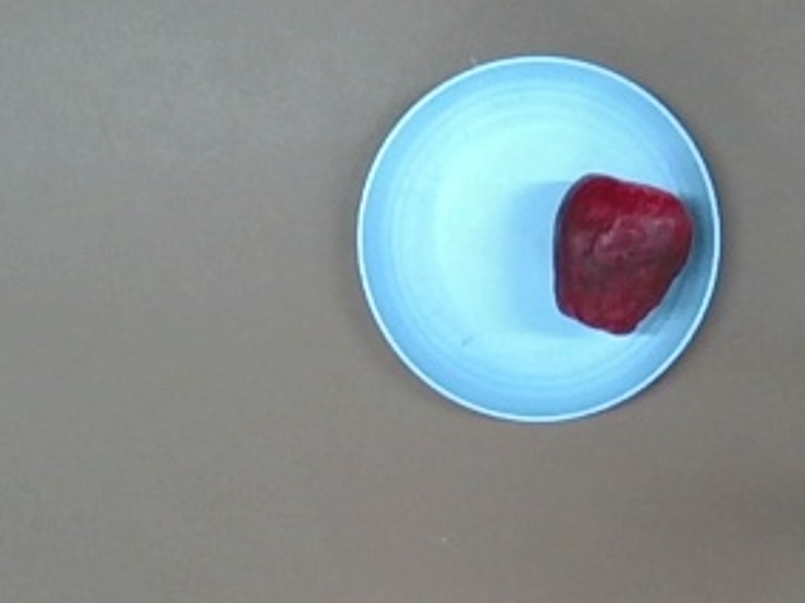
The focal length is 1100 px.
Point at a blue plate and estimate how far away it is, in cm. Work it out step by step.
Pixel: (474, 171)
Endpoints: (538, 58), (538, 420)
Apparent size = 420 − 58 = 362 px
Physical size ≈ 19.9 cm
Depth = focal length × physical size ÷ apparent size = 1100 × 19.9 ÷ 362 = 60.5 cm
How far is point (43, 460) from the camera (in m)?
0.669
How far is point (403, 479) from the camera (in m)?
0.660
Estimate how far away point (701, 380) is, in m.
0.639
